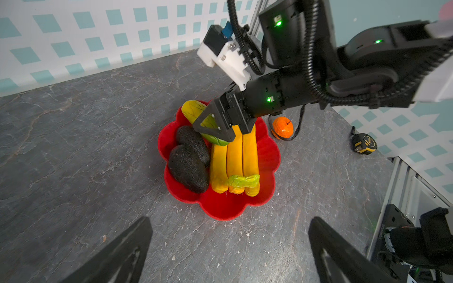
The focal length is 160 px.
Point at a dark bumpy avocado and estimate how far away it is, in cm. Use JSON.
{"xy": [187, 170], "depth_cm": 26.6}
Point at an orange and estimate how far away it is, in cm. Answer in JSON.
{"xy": [282, 125], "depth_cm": 41.7}
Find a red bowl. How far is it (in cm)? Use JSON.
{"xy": [224, 206], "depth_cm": 28.4}
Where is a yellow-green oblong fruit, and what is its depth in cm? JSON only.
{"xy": [192, 108], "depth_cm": 33.8}
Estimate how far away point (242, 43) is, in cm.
21.2
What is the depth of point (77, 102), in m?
0.339
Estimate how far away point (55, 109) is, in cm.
32.2
